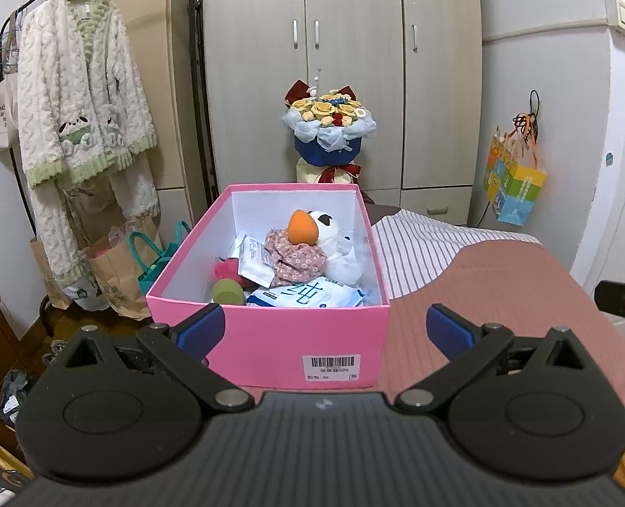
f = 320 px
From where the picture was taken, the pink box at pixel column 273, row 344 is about 25 cm away.
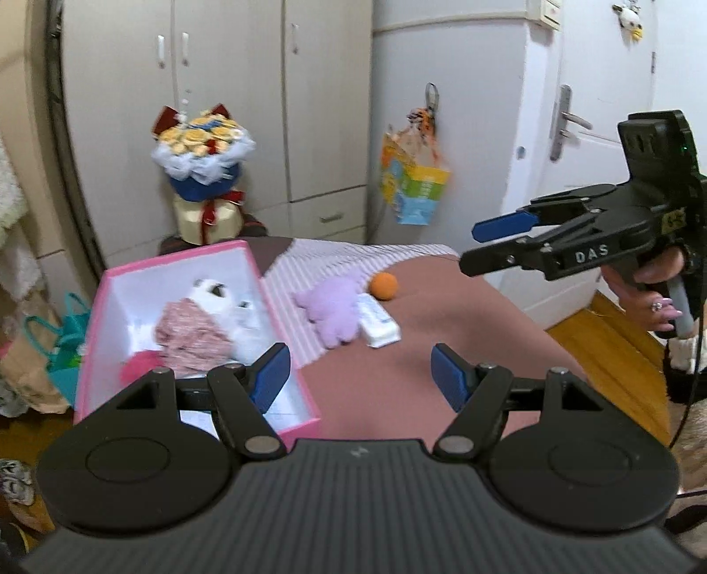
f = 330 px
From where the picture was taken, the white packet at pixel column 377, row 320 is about 43 cm away.
